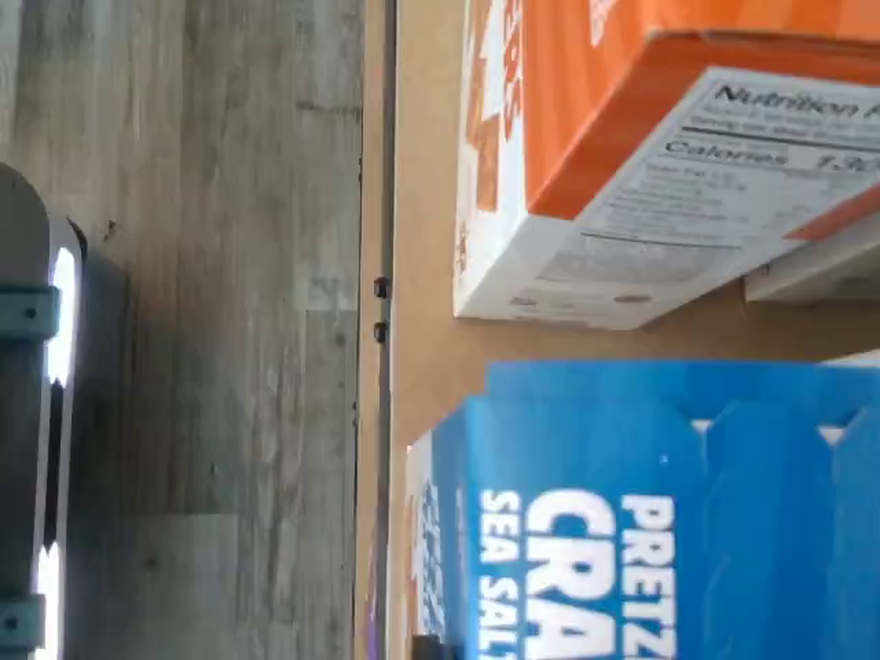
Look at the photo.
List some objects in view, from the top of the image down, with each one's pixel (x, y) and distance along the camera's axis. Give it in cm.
1. orange cracker box: [623, 162]; 15.8 cm
2. black metal device: [41, 255]; 67.7 cm

